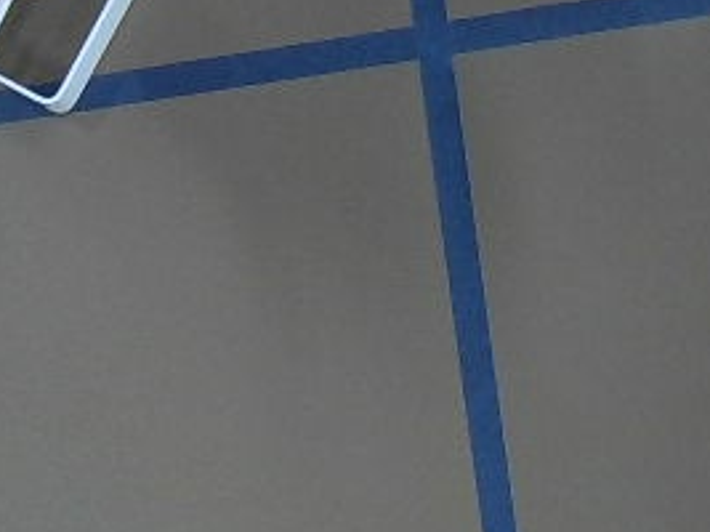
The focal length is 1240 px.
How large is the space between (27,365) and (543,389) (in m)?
0.15

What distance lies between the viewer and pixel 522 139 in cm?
36.7

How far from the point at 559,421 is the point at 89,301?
14.4 centimetres

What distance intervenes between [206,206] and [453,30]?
0.09 m

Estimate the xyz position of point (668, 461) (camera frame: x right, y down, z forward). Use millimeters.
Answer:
(91, 57, 359)

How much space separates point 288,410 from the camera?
1.192 ft

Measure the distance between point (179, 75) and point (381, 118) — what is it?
6.1 cm

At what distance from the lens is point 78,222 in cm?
37.0

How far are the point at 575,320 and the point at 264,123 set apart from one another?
0.11m

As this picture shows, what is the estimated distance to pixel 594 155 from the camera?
366mm

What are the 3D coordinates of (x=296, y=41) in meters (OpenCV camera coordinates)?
(-0.017, -0.065, 0.372)

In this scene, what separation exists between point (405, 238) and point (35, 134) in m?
0.11

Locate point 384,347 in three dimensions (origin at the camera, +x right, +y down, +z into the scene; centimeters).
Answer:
(0.9, 2.4, 36.4)

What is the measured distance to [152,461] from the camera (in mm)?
363

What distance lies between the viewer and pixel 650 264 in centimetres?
36.3

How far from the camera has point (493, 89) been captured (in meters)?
0.37

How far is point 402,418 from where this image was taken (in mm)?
362

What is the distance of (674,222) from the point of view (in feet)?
1.20
